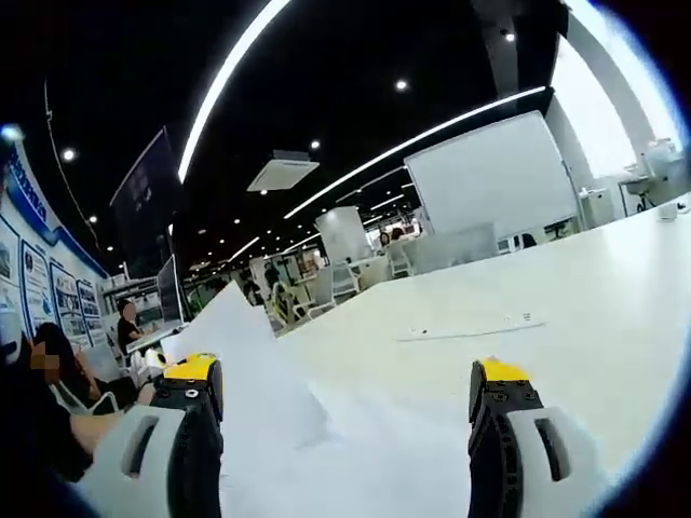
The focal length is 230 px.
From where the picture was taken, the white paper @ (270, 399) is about 24.1 cm away.
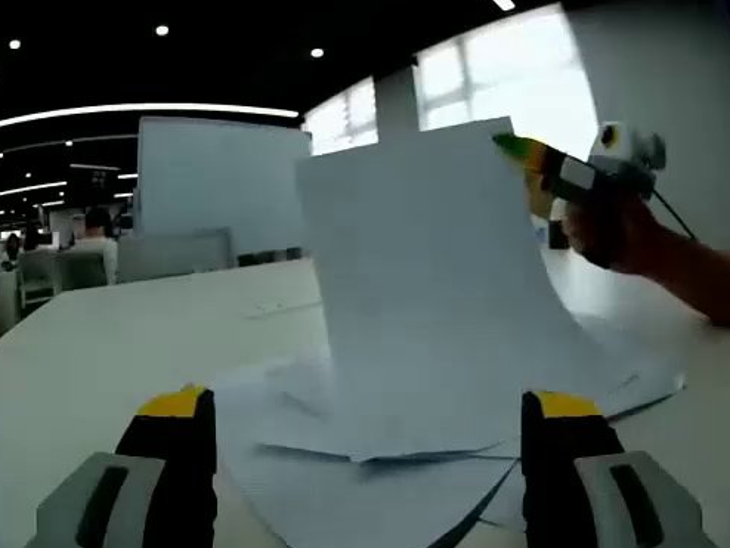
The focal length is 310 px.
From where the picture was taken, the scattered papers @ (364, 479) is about 12.7 cm away.
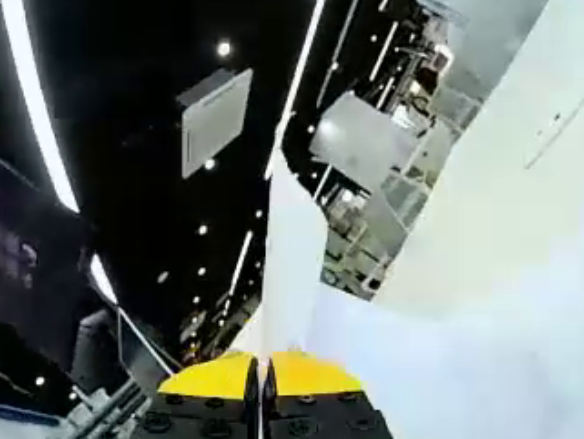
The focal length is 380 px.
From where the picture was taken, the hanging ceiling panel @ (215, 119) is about 341.9 cm away.
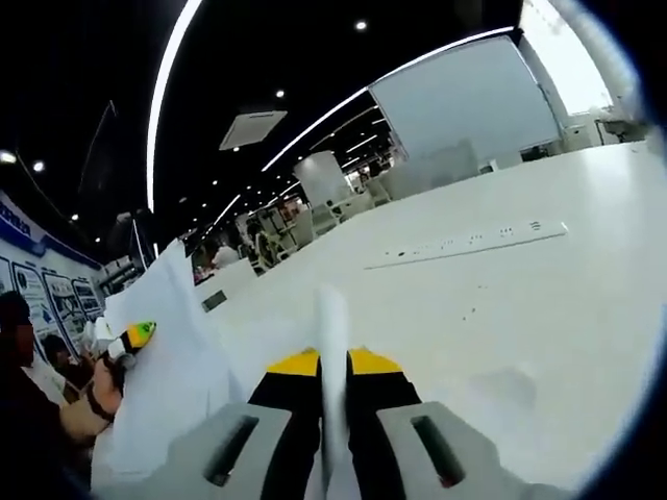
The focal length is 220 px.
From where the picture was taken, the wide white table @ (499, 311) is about 12.3 cm away.
